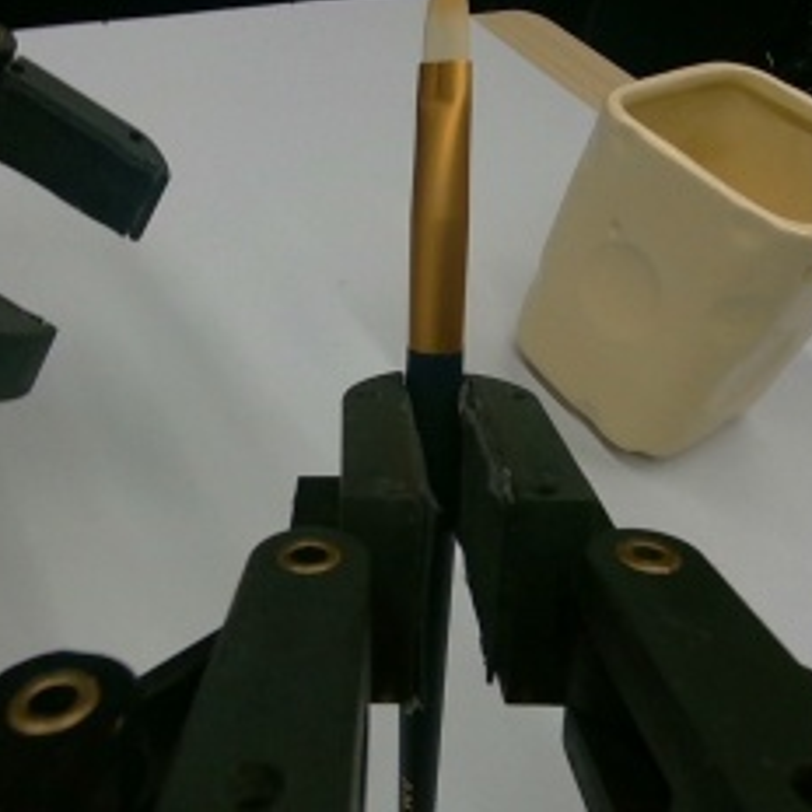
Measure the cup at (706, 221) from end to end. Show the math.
Physical size ~ 12.9 cm
Opposite edges: (563, 400), (806, 96)
Size in pixels = sqrt((806 - 563)**2 + (400 - 96)**2) = 389 px
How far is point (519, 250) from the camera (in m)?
0.357
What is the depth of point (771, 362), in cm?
25.7
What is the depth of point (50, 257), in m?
0.310
